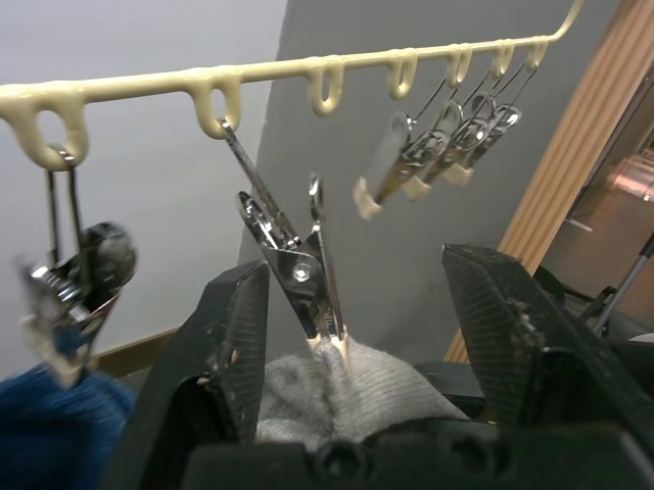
Pixel (x=597, y=133) lies at roughly 36.8 centimetres from the camera.
Pixel (x=253, y=285) appears at a camera distance of 9.2 centimetres.
The depth of pixel (x=601, y=102) is 35.7 centimetres.
The estimated distance from pixel (x=211, y=362) to pixel (x=250, y=426) is 1.9 centimetres.
The z-distance from the camera to pixel (x=258, y=355) is 8.6 centimetres.
